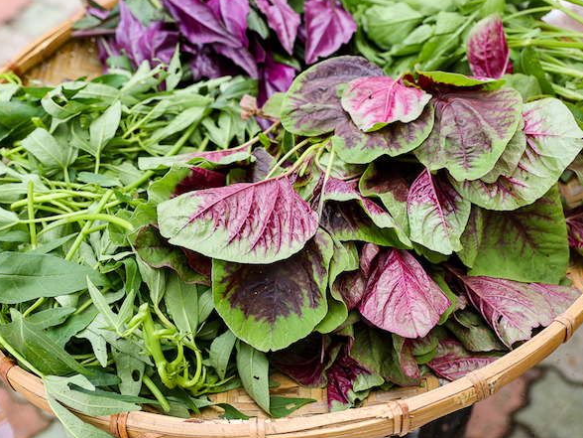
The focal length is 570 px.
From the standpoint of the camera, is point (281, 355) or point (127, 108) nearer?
point (281, 355)

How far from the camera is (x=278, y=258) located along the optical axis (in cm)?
51

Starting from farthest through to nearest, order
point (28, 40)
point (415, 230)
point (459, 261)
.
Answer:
point (28, 40), point (459, 261), point (415, 230)

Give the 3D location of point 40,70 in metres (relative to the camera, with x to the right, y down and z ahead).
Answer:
(-0.39, -0.23, 0.87)

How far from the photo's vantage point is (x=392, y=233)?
1.86ft

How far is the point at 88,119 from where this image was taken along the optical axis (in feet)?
2.29

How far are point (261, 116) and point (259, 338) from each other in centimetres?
31

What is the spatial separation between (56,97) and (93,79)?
85mm

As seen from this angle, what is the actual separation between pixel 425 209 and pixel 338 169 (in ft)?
0.32

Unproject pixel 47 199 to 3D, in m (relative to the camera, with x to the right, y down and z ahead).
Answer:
(-0.27, -0.02, 0.62)

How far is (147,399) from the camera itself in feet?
1.75

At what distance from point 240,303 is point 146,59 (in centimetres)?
44

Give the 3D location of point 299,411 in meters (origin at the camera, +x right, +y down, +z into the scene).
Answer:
(0.01, 0.20, 0.60)

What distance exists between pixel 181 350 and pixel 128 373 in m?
0.06

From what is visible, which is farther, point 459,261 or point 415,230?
point 459,261

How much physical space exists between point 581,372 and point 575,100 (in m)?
0.34

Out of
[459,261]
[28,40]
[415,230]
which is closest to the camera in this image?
[415,230]

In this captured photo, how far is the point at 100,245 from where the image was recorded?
596 millimetres

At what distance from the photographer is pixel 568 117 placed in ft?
1.88

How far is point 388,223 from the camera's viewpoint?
0.55m

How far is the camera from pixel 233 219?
53 cm

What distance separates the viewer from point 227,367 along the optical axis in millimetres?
593
